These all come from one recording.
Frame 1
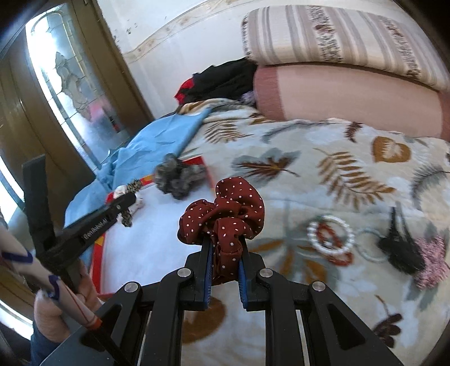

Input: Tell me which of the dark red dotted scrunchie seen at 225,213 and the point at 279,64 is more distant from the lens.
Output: point at 279,64
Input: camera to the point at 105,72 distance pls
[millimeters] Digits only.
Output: 707
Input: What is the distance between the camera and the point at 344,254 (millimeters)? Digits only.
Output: 177
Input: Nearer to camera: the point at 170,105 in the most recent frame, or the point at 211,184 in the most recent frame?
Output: point at 211,184 in the most recent frame
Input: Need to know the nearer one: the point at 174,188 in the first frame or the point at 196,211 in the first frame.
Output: point at 196,211 in the first frame
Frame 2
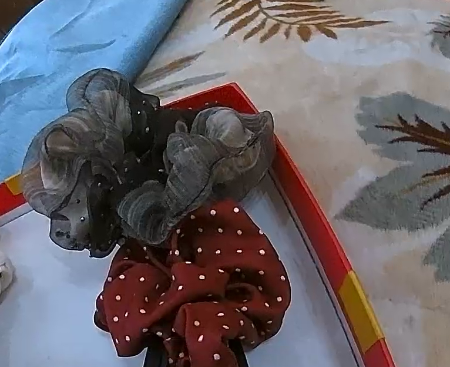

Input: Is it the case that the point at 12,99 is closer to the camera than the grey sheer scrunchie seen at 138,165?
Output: No.
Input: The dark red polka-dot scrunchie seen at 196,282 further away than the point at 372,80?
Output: No.
